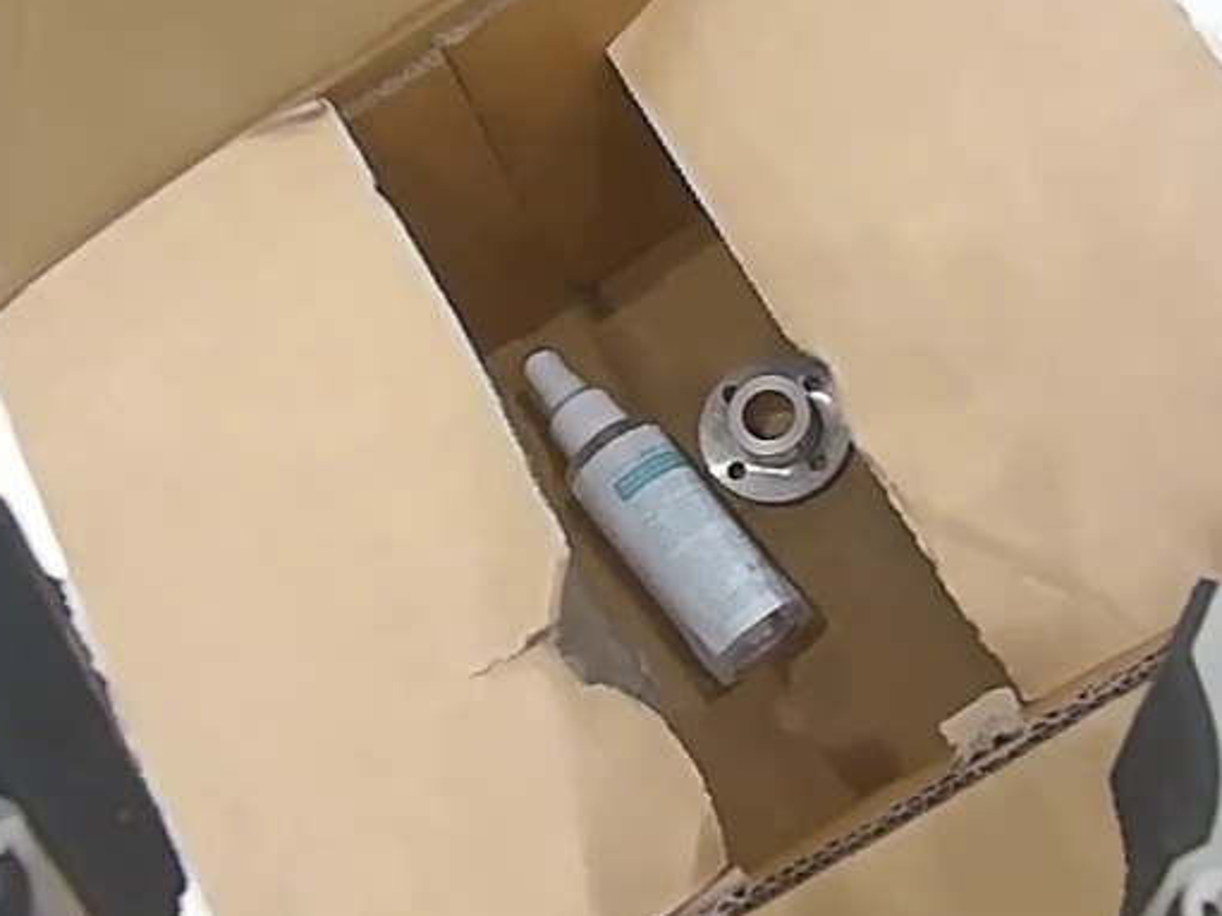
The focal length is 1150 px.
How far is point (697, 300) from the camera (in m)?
0.436
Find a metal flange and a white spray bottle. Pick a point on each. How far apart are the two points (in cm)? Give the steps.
Metal flange: pixel (776, 419), depth ≈ 39.9 cm
White spray bottle: pixel (666, 517), depth ≈ 37.1 cm
Gap in the image plane ≈ 5.2 cm
Depth gap = 39.9 - 37.1 = 2.8 cm
Distance = √(gap in the image plane² + depth gap²) = √(5.2² + 2.8²) = 5.9 cm
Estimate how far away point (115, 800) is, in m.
0.104
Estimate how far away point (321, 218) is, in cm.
29.6
